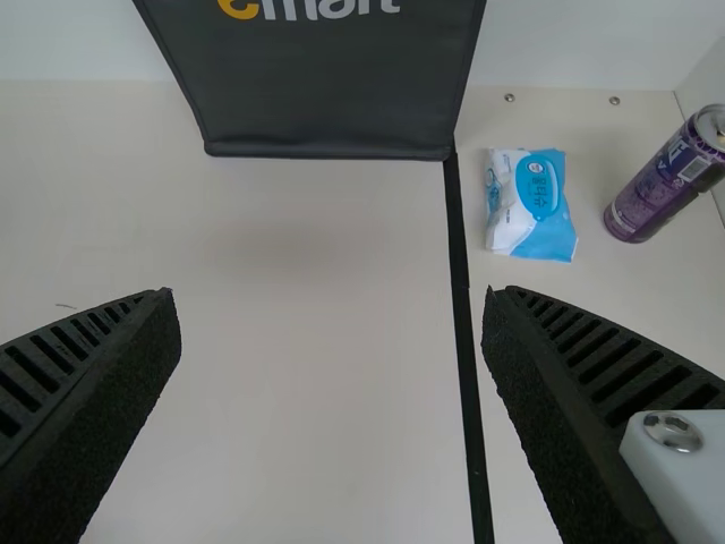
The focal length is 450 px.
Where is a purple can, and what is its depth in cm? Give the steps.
Location: (668, 177)
Endpoints: (654, 156), (697, 196)
Apparent size = √((697 - 654)² + (196 - 156)²) = 59 px
Actual size ≈ 5.3 cm
Depth = focal length × actual size / apparent size = 450 × 5.3 / 59 = 40.4 cm
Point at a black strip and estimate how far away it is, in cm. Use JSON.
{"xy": [465, 329], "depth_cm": 45.4}
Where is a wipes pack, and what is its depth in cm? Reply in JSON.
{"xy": [529, 205], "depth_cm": 45.3}
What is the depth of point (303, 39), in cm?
40.6
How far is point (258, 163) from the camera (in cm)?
53.9
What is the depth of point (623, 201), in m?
0.47
